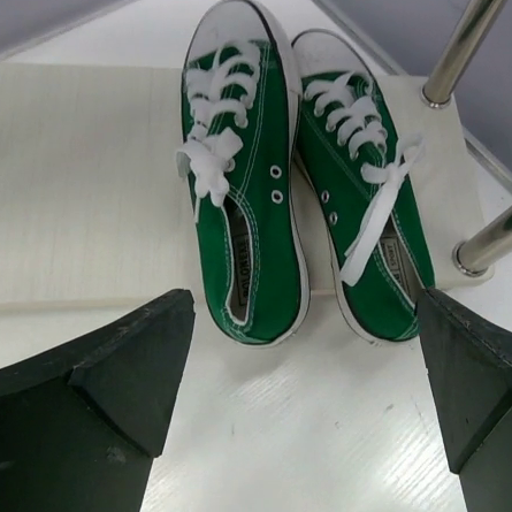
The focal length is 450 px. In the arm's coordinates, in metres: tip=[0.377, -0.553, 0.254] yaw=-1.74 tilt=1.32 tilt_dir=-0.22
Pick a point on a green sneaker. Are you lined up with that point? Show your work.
Green sneaker: at (241, 85)
Where the gripper would land if lowered vertically: (265, 385)
Error right in the image ≈ -0.030 m
Error up in the image ≈ 0.153 m
Image right, in the arm's axes = (cos(yaw), sin(yaw)) = (cos(-1.74), sin(-1.74)) = (-0.168, -0.986)
Image up, in the arm's axes = (-sin(yaw), cos(yaw)) = (0.986, -0.168)
Move = error right × image right + error up × image up = -0.030 × (-0.168, -0.986) + 0.153 × (0.986, -0.168) = (0.156, 0.004) m
Goal = tip + move = (0.377, -0.553) + (0.156, 0.004) = (0.533, -0.549) m
Distance to move = √(0.156² + 0.004²) = 0.156 m
Lined up (within 0.02 m)? 0.156 ≥ 0.02, so no
